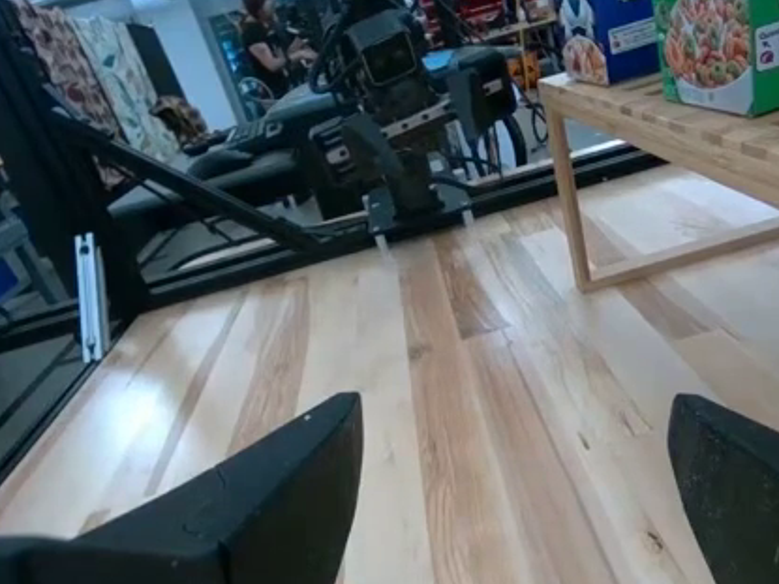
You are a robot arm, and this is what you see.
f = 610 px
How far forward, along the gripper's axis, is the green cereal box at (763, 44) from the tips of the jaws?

Roughly 12.8 cm.

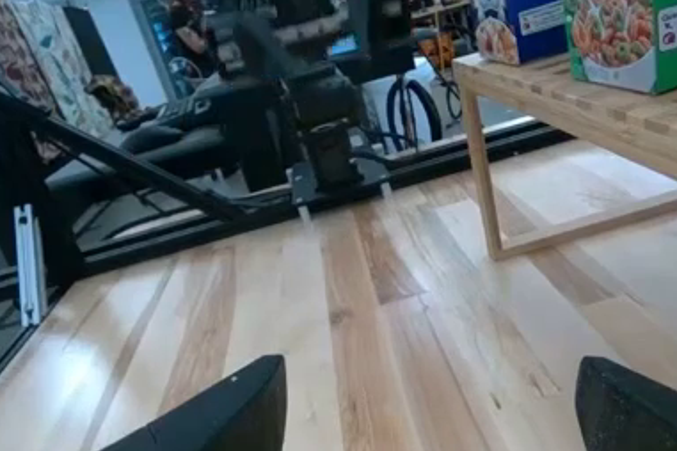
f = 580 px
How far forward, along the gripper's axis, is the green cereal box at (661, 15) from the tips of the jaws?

Roughly 12.8 cm.

